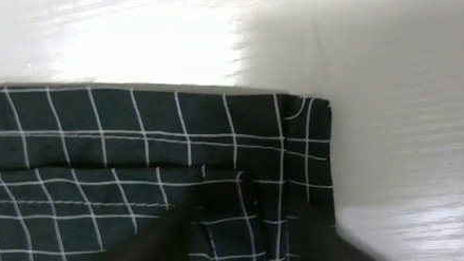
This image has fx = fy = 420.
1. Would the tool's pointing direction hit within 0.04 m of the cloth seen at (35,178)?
no
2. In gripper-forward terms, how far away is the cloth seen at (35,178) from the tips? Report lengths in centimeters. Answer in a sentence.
Moving straight along its axis, the tool tip reaches the level of the cloth seen at (35,178) after 1.7 cm.
